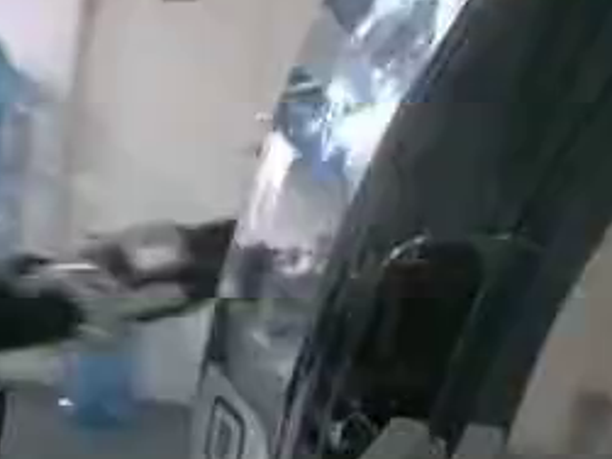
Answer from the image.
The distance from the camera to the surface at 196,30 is 228.6 centimeters.
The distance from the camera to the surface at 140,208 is 233.1 centimeters.
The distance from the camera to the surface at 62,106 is 222.9 centimeters.
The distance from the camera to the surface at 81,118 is 225.3 centimeters.
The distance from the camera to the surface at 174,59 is 228.7 centimeters.
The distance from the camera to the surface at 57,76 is 221.4 centimeters.
